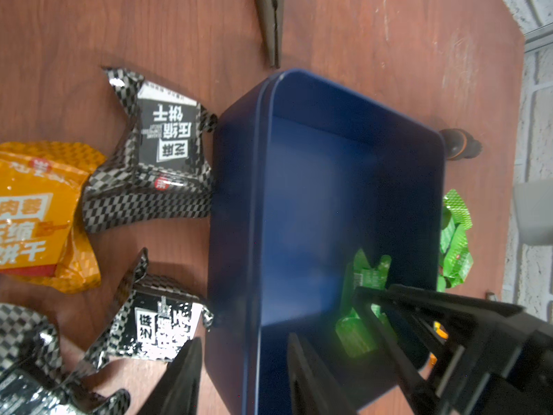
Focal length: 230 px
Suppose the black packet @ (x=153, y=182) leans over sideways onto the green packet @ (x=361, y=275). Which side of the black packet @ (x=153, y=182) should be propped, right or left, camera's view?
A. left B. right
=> B
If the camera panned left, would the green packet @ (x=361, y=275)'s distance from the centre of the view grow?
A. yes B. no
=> A
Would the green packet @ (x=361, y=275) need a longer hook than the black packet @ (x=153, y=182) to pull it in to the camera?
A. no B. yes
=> B
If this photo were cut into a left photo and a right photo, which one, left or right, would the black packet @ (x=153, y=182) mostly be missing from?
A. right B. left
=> A
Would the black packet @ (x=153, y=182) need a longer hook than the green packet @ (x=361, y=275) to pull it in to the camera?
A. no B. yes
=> A
